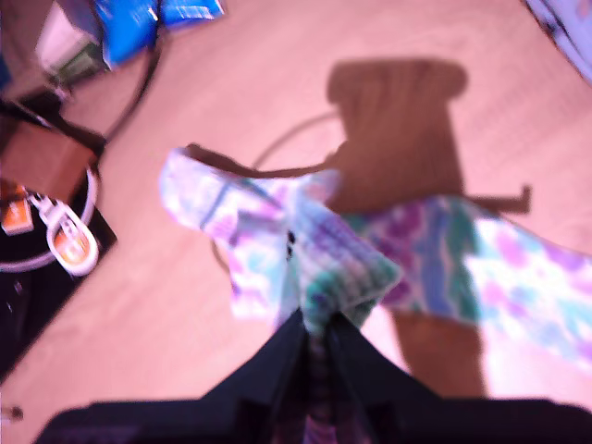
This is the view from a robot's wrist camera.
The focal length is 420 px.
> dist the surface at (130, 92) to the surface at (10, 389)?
I'd say 0.337m.
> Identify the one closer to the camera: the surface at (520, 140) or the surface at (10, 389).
The closer one is the surface at (520, 140).
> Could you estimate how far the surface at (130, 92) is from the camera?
The camera is 0.397m from the surface at (130, 92).
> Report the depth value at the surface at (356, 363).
0.093m, roughly.
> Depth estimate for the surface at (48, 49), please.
About 0.350m.
